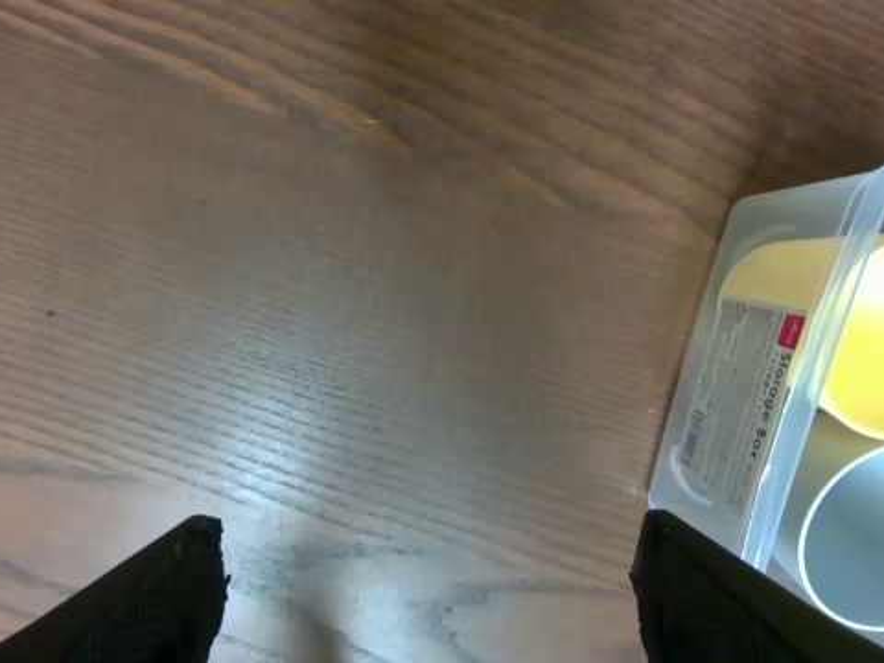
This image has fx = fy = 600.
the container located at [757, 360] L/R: Right.
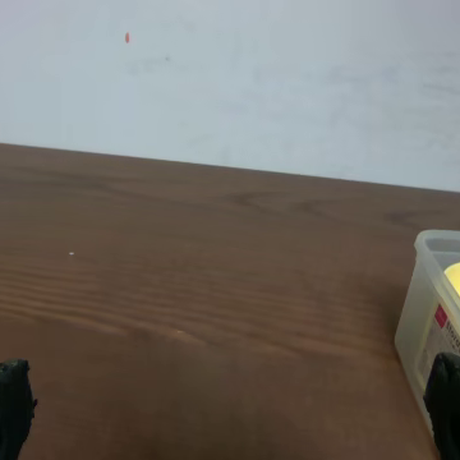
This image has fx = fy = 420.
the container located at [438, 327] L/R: Right.
